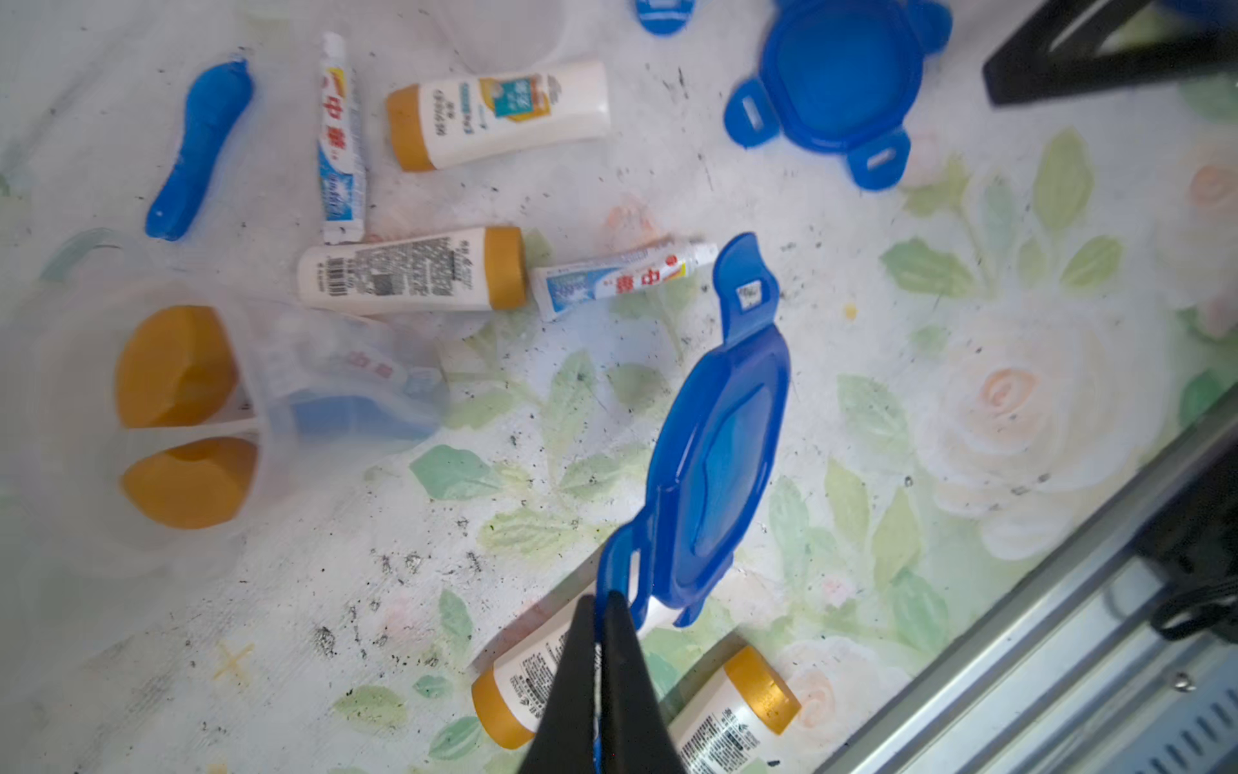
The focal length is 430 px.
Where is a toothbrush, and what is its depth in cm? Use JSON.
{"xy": [201, 148], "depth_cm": 24.3}
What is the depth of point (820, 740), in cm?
24.4
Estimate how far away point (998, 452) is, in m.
0.237
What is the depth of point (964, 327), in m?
0.237
